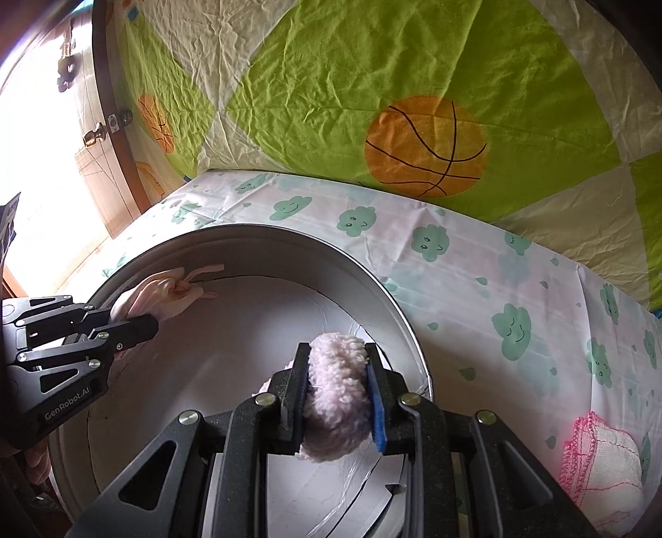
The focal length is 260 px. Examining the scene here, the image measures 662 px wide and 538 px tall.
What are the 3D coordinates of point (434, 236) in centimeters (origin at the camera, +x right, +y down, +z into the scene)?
(11.6, -5.6, 27.3)

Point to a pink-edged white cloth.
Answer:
(604, 464)

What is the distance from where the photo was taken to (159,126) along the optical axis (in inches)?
14.83

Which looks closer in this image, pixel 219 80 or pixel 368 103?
pixel 368 103

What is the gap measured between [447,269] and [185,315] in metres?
0.26

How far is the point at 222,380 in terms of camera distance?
0.16 meters

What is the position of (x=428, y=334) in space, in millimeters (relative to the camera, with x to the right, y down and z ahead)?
(75, 39, 191)

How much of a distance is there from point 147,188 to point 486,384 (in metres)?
0.86

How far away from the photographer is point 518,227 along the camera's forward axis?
0.868 ft

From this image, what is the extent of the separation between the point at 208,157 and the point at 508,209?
1.676 feet

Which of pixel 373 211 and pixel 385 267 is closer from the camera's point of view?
pixel 385 267

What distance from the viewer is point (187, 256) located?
7.60 inches

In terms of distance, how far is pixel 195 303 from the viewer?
0.21 m

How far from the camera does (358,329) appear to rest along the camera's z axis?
187mm

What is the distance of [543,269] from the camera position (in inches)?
9.03

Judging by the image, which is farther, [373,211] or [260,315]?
[373,211]

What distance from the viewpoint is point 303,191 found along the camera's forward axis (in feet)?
1.16

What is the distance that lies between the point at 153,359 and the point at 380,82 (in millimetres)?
347
